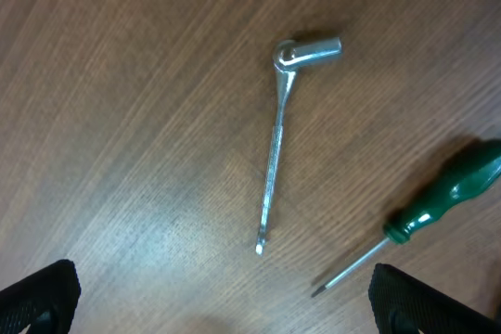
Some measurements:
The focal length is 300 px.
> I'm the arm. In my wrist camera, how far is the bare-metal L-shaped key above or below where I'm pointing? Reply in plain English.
Estimate: 5.8 centimetres up.
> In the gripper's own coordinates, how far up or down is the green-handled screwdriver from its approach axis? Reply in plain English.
Should be 0.6 centimetres up.
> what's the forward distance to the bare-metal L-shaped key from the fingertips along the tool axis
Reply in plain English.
Close to 10.2 centimetres.
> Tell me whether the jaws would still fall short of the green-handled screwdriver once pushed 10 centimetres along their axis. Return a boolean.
False
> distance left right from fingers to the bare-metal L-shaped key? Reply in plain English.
3.8 centimetres right to line up with the bare-metal L-shaped key.
